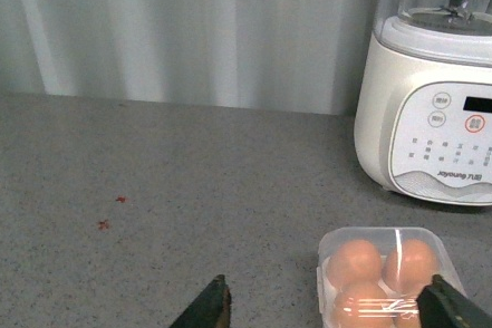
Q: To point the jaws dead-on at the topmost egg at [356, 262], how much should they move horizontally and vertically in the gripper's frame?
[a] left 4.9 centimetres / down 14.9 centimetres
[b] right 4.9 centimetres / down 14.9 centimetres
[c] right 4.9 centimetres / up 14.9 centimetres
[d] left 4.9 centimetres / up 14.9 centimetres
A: [b]
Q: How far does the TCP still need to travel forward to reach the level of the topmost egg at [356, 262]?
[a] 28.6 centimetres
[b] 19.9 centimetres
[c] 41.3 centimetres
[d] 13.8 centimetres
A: [b]
